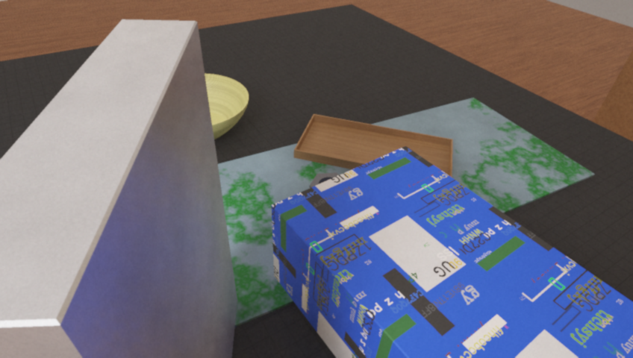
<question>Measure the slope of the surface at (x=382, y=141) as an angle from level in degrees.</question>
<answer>Roughly 0 degrees</answer>
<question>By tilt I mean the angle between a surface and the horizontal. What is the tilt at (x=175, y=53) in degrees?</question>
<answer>Roughly 1 degree</answer>
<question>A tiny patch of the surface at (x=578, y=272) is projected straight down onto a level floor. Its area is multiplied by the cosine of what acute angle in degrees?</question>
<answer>Roughly 0 degrees</answer>
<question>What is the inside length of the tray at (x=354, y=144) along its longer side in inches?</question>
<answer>Roughly 7.4 inches</answer>
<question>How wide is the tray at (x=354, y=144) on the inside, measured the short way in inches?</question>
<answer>Roughly 3.4 inches</answer>
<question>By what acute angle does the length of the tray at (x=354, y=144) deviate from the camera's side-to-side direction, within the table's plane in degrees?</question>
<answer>Roughly 15 degrees</answer>
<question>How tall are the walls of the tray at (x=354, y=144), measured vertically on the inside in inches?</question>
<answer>Roughly 0.4 inches</answer>
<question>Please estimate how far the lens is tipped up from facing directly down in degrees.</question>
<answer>Roughly 50 degrees</answer>
